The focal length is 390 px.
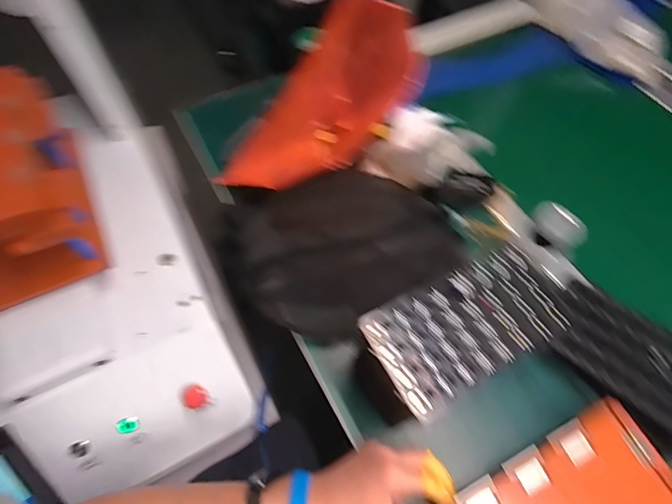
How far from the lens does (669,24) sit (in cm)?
91.2

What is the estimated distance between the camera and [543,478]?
0.398 metres

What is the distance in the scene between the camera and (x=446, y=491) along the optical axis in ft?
1.262

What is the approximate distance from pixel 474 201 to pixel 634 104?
0.428 metres

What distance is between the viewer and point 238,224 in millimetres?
546

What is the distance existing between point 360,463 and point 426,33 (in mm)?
755

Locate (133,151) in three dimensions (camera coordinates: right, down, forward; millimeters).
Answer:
(-349, -174, 669)

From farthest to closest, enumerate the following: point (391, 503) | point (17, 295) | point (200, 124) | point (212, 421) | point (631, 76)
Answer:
point (631, 76) > point (200, 124) > point (212, 421) > point (17, 295) > point (391, 503)

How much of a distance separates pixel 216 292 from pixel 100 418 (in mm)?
282

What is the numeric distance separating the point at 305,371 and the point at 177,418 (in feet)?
0.982

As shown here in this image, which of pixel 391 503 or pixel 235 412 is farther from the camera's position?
pixel 235 412

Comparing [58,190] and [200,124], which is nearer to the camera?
[58,190]

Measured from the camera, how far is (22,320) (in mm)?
495

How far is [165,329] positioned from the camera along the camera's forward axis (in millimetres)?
510

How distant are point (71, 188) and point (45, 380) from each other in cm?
23.5

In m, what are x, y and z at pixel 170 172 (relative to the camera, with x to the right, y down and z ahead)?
(-0.374, -0.180, 0.880)

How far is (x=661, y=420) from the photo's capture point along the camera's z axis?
16.30 inches

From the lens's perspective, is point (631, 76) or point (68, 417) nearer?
point (68, 417)

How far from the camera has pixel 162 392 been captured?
512mm

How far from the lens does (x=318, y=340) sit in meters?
0.484

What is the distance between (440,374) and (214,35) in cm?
172.0

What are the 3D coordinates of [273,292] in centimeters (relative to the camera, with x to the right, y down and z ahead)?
(-8.3, 5.4, 51.2)

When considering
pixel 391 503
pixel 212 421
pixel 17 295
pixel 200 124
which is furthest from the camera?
pixel 200 124
